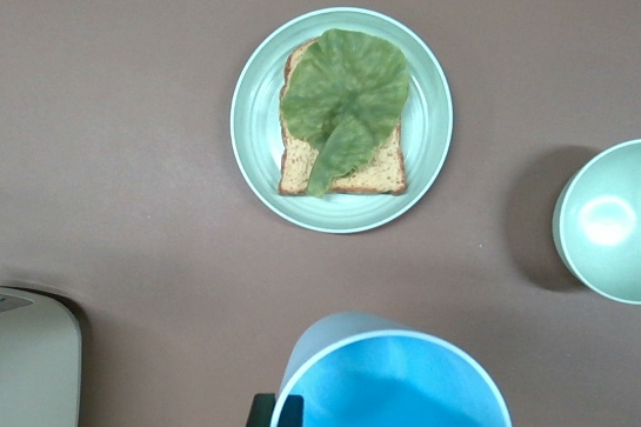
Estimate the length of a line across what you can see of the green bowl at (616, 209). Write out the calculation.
Physical size: about 12.7 cm
Edge pixels: (615, 146), (615, 299)
Size in the image = 299 - 146 = 153 px
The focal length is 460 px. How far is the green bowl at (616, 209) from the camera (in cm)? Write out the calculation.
Distance = focal length * physical size / size in the image = 460 * 12.7 / 153 = 38.2 cm
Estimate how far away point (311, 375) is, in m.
0.23
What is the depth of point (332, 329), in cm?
16.5
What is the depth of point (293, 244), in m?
0.44
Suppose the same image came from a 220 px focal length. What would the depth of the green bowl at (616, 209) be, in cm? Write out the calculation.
Distance = focal length * physical size / size in the image = 220 * 12.7 / 153 = 18.3 cm
